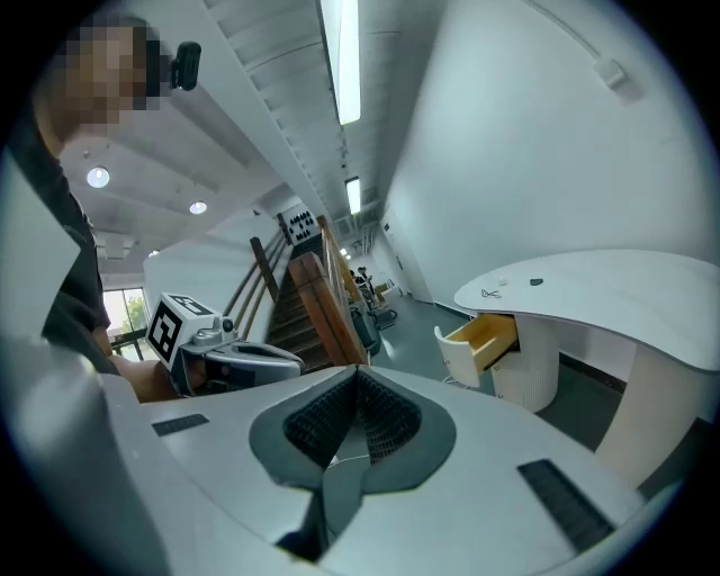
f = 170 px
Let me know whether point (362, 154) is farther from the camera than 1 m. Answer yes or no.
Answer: yes
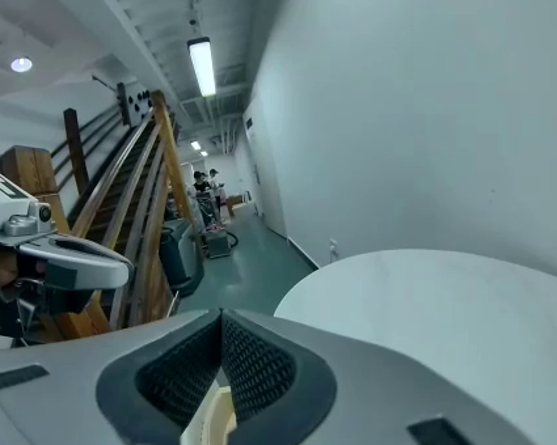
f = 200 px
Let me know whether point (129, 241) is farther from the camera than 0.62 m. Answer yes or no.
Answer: yes
